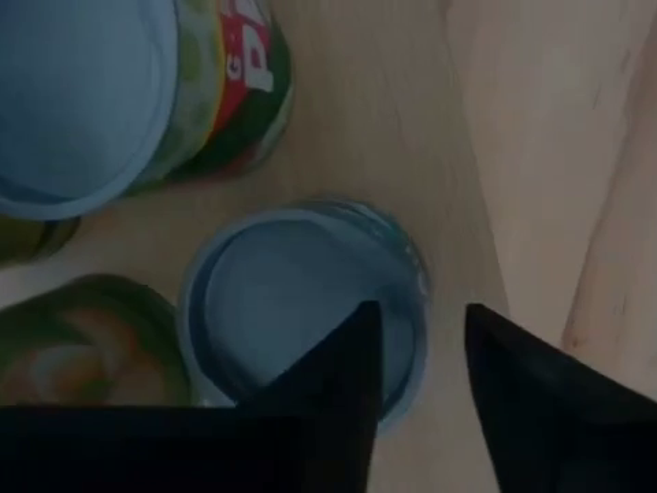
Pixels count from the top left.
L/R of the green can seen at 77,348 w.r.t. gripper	left
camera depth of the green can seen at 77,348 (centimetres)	11.0
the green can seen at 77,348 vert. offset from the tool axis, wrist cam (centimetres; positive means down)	0.6
